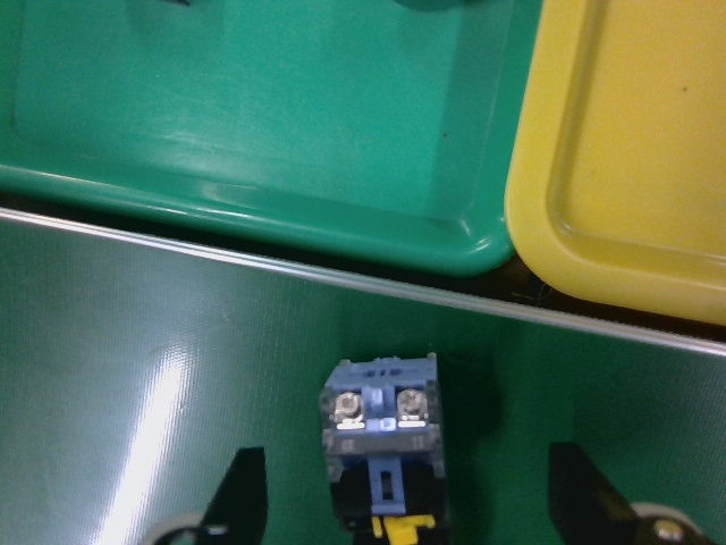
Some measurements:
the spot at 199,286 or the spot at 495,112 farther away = spot at 495,112
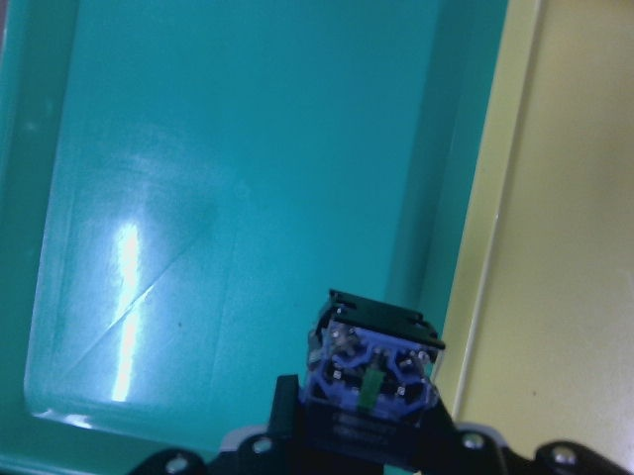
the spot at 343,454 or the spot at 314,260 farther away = spot at 314,260
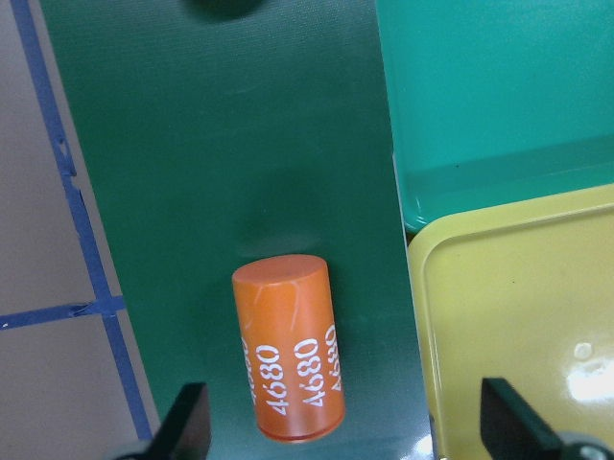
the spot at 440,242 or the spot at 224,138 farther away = spot at 440,242
